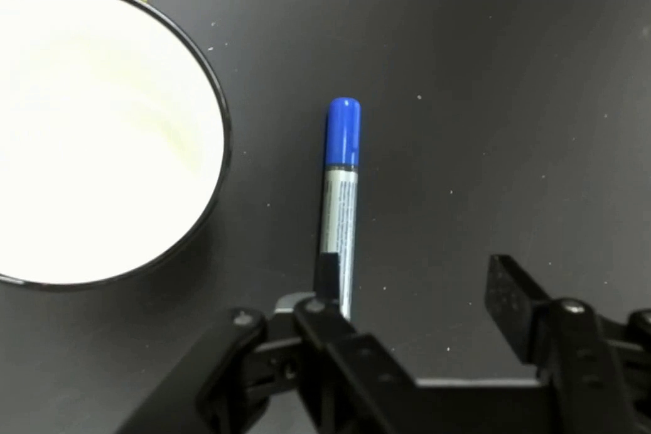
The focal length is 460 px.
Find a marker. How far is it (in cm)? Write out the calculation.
Pixel: (338, 218)
Edges: (323, 207), (355, 208)
Size in pixels = √((355 - 323)² + (208 - 207)²) = 32 px
Actual size ≈ 1.8 cm
Depth = focal length × actual size / size in pixels = 460 × 1.8 / 32 = 25.9 cm
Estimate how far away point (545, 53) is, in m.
0.310
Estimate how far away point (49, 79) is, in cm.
14.9
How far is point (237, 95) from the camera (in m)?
0.248
